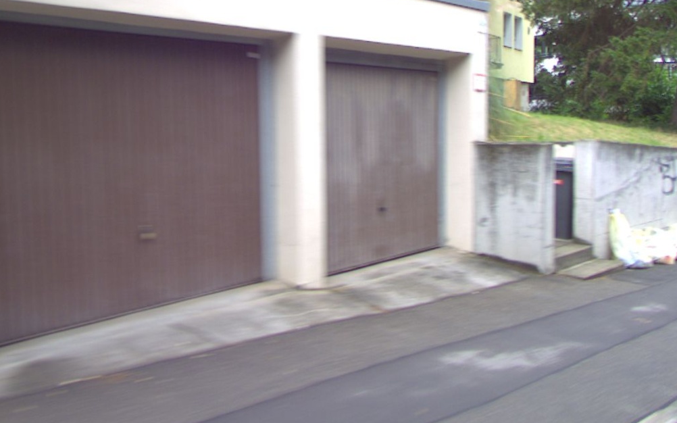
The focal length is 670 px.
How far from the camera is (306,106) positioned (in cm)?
616

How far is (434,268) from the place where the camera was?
764 centimetres

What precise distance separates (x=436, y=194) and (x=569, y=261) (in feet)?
5.82

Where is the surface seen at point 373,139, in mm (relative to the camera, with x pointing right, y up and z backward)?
(362, 757, -7433)

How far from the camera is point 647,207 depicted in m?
10.6

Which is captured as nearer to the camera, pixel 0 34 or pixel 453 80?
pixel 0 34

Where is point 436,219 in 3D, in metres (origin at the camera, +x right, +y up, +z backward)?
(1.16, -0.08, -8.55)

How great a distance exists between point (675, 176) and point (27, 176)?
10153 millimetres

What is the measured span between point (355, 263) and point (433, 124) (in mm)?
2159

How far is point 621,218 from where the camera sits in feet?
32.0

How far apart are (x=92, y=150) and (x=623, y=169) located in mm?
7658

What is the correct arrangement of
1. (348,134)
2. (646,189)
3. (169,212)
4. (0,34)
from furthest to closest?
(646,189) → (348,134) → (169,212) → (0,34)

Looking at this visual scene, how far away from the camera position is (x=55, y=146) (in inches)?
176

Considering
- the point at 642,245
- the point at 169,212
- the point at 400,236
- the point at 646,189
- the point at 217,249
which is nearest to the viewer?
the point at 169,212

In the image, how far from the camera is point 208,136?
5.58 m

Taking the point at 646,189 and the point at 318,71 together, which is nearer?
the point at 318,71

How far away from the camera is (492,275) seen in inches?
309

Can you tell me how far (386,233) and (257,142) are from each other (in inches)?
87.9

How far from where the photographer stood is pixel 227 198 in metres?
5.80

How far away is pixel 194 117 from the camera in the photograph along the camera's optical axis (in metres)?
5.42

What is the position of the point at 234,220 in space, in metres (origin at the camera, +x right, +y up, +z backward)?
(-0.93, -0.08, -5.87)

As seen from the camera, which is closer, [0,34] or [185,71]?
[0,34]

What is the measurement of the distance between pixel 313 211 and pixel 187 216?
130 cm
